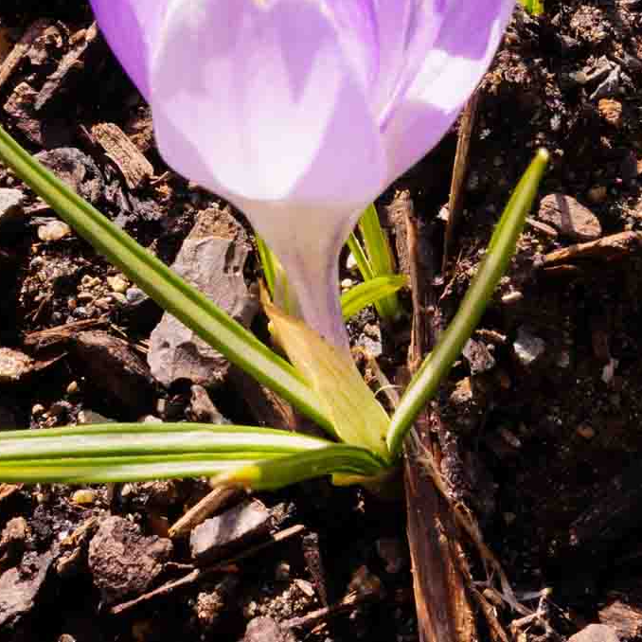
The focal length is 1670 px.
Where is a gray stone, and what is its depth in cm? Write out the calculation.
Position in the image: (219, 286)
Edge pixels: (169, 384), (228, 216)
Size in the image = √((228 − 169)² + (384 − 216)²) = 178 px
True size ≈ 2.7 cm
Distance from the camera = focal length × true size ÷ size in the image = 1670 × 2.7 ÷ 178 = 25.3 cm
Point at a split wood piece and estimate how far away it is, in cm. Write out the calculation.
Position in the image: (210, 569)
Edge pixels: (112, 613), (306, 527)
Size in the image = √((306 − 112)² + (613 − 527)²) = 212 px
True size ≈ 3.0 cm
Distance from the camera = focal length × true size ÷ size in the image = 1670 × 3.0 ÷ 212 = 23.6 cm
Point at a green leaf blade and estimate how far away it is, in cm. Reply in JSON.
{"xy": [129, 253], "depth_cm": 20.8}
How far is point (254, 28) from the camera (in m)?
0.178
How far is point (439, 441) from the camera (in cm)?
23.5
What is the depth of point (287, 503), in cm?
23.9
